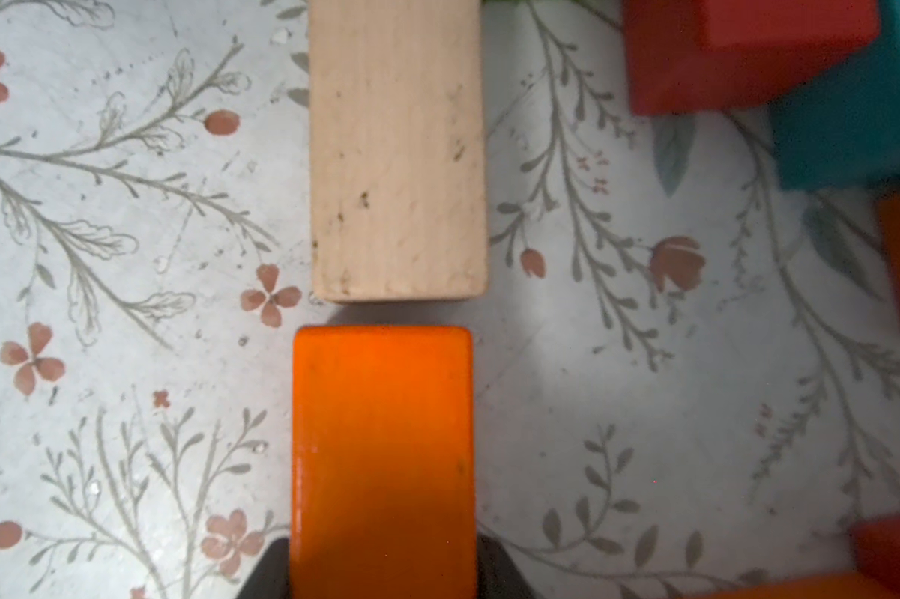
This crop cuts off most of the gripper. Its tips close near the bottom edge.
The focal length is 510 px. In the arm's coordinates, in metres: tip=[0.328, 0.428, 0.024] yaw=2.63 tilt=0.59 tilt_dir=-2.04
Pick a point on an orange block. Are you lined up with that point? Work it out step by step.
Orange block: at (384, 489)
Going straight down, the gripper lands at: (392, 570)
Offset right in the picture ≈ -0.001 m
Offset up in the picture ≈ 0.018 m
Picture right, in the arm's axes = (cos(yaw), sin(yaw)) = (cos(2.63), sin(2.63)) = (-0.872, 0.490)
Picture up, in the arm's axes = (-sin(yaw), cos(yaw)) = (-0.490, -0.872)
Move = offset right × picture right + offset up × picture up = -0.001 × (-0.872, 0.490) + 0.018 × (-0.490, -0.872) = (-0.008, -0.016) m
New position = tip + move = (0.328, 0.428) + (-0.008, -0.016) = (0.320, 0.412) m
Distance to move = √((-0.008)² + (-0.016)²) = 0.018 m
Lined up (within 0.02 m)? 0.018 < 0.02, so yes
